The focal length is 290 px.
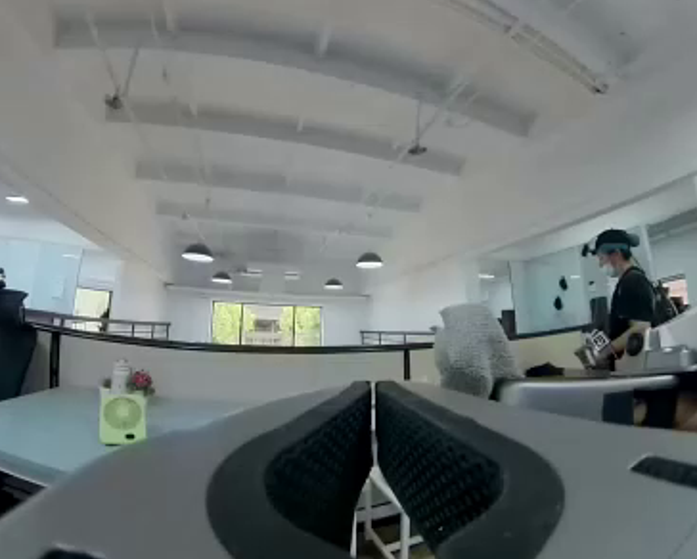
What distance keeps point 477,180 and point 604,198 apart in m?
2.166

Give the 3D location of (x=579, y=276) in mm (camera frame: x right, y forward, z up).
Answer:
(3960, 4155, -52)

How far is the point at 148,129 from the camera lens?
337.1 cm

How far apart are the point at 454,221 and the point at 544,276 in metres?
2.091

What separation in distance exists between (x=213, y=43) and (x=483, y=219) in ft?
14.023

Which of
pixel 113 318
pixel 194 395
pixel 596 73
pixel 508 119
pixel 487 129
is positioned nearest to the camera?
pixel 194 395

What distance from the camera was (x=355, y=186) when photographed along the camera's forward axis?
205.87 inches

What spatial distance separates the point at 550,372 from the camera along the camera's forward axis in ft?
5.682

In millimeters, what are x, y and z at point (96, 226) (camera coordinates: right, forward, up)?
(-3701, 3470, 659)

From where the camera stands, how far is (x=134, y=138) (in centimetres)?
351.2

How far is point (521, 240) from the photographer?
3.598 metres

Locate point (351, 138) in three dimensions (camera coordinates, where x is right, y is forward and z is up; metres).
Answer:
(0.026, 3.911, 2.057)

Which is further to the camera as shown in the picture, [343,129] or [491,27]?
[343,129]

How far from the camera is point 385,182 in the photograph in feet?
16.513

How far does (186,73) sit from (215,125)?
0.873 m

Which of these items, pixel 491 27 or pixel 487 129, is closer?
pixel 491 27

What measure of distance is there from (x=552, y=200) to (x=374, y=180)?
2.965 m

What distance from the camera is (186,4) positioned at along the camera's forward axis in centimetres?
166.9

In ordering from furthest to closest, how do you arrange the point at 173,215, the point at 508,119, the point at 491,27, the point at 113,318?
1. the point at 173,215
2. the point at 113,318
3. the point at 508,119
4. the point at 491,27

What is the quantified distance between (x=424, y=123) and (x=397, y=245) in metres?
3.488

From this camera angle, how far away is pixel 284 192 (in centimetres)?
505.8

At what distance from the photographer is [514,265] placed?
5.310 m

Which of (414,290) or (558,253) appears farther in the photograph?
(414,290)
